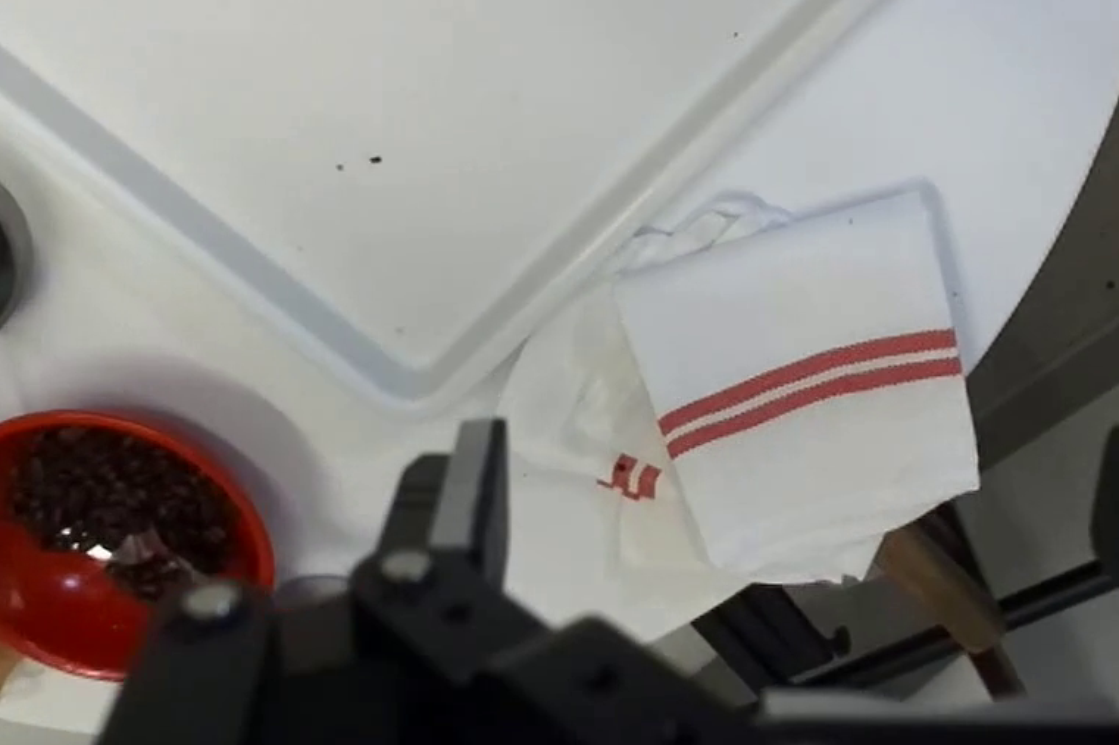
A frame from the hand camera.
Prompt: will need to grip the white cloth at <787, 328>, how wide is it
Response: 143 millimetres

Prompt: What distance is the red marking at <930, 369> from the camera at?
Response: 515 millimetres

